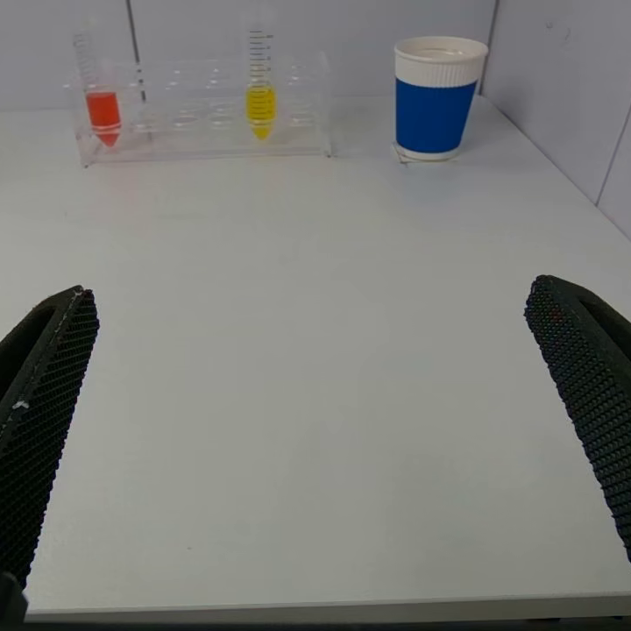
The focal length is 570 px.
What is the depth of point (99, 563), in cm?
22.4
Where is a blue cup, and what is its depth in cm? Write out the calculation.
Location: (441, 62)
Opposite edges: (441, 37), (441, 159)
Size in pixels = 159 - 37 = 122 px
True size ≈ 10.7 cm
Depth = focal length × true size / size in pixels = 570 × 10.7 / 122 = 50.0 cm
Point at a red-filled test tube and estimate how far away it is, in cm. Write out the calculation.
Location: (102, 102)
Opposite edges: (100, 91), (109, 146)
Size in pixels = √((109 - 100)² + (146 - 91)²) = 56 px
True size ≈ 4.9 cm
Depth = focal length × true size / size in pixels = 570 × 4.9 / 56 = 49.9 cm
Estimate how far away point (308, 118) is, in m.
0.536
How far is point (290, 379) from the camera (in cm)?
30.3
